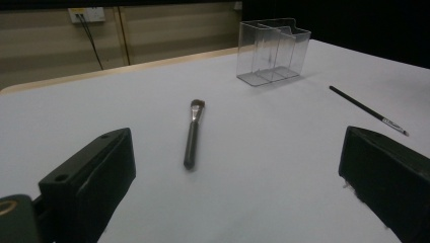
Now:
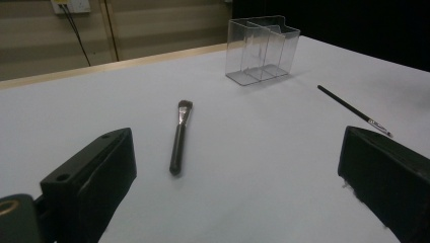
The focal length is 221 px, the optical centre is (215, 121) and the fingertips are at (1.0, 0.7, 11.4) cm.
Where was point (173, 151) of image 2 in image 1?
[186, 147]
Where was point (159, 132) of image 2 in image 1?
[172, 129]
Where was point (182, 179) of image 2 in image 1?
[195, 173]
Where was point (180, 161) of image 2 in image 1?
[193, 156]
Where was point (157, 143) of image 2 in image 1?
[170, 139]
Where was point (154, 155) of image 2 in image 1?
[168, 151]
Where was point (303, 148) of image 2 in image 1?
[315, 146]
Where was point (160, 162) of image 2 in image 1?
[174, 157]
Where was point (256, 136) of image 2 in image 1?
[267, 134]
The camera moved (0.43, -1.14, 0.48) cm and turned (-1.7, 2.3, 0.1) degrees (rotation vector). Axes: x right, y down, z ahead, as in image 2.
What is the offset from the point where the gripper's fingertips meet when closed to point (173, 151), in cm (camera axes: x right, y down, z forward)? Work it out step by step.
Same point in image 1: (186, 147)
Lens distortion: small, but the parallax is too slight for a reliable depth
Depth by eye ~ 24.0 cm
Right of the camera = (x - centre x) * depth / focal length = (173 - 215) * 24.0 / 221 = -4.6 cm
Down from the camera = (y - centre y) * depth / focal length = (151 - 121) * 24.0 / 221 = 3.3 cm
From the fingertips = (right, down, depth) - fingertips = (-4.6, 3.3, 24.0) - (1.0, 0.7, 11.4) = (-5.6, 2.6, 12.6) cm
Would closing now pinch that exact spot? no
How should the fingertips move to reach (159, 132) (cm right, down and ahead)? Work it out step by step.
Same point in image 1: (172, 129)
Lens distortion: small
Corrected for the turn = (172, 129) rotated by (1.7, -2.3, -0.1) degrees = (163, 123)
Shift in y = 123 - 132 = -9 px, too small to triangulate
Depth by eye ~ 27.9 cm
Right of the camera = (x - centre x) * depth / focal length = (159 - 215) * 27.9 / 221 = -7.1 cm
Down from the camera = (y - centre y) * depth / focal length = (132 - 121) * 27.9 / 221 = 1.4 cm
From the fingertips = (right, down, depth) - fingertips = (-7.1, 1.4, 27.9) - (1.0, 0.7, 11.4) = (-8.1, 0.7, 16.5) cm
Would closing now pinch that exact spot? no
